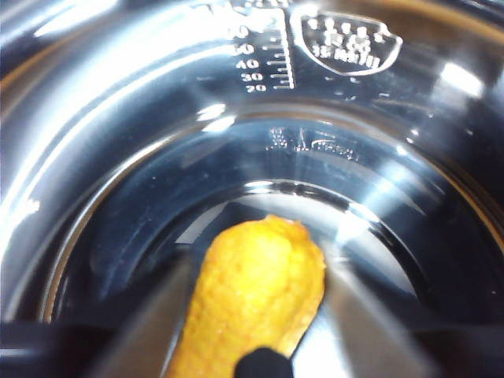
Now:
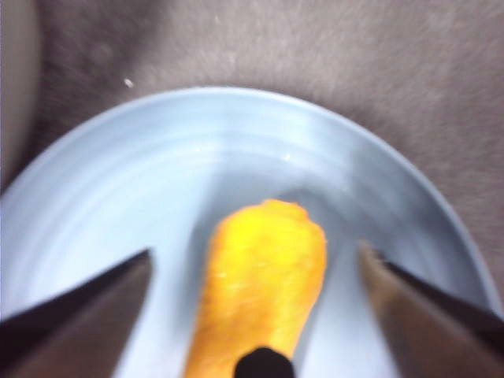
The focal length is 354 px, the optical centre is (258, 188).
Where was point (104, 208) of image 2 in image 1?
out of view
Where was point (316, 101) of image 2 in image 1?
out of view
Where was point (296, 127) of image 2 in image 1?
out of view
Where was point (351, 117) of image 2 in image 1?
out of view
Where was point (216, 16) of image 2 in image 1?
out of view
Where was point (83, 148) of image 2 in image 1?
out of view
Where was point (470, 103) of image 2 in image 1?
out of view
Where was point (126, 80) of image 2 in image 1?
out of view
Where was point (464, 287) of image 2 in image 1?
out of view
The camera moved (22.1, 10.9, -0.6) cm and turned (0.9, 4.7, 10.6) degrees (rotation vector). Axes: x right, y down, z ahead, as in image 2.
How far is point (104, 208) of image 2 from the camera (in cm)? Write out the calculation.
In image 1: out of view, so can't triangulate
Depth by eye ≈ 15.3 cm
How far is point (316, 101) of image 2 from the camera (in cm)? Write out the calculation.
In image 1: out of view, so can't triangulate
Depth by eye ≈ 15.6 cm
